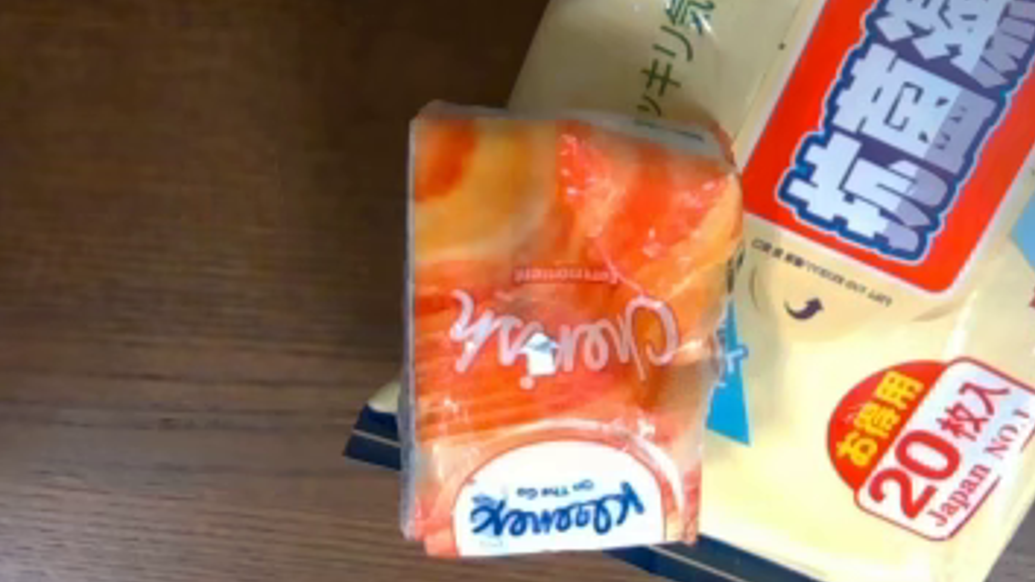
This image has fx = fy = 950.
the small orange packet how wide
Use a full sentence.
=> Measured across, the small orange packet comes to 5.2 centimeters.
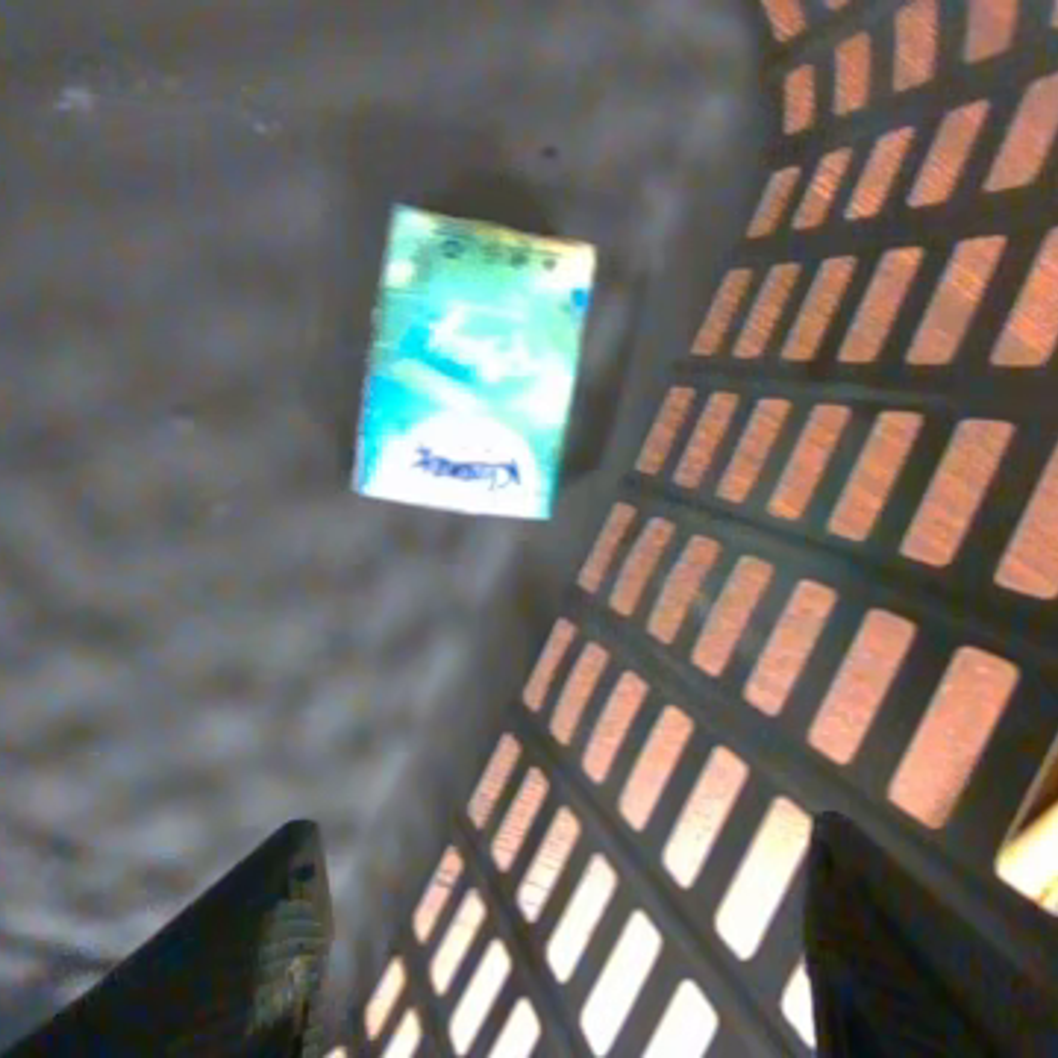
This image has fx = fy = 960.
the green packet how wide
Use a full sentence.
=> Measured across, the green packet comes to 5.2 centimeters.
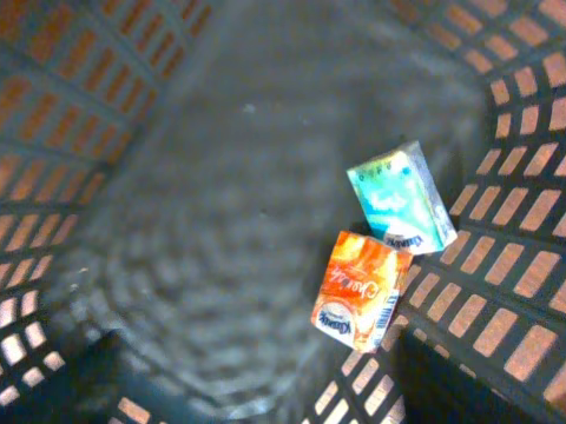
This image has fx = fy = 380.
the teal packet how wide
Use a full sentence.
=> Measured across, the teal packet comes to 5.1 centimeters.
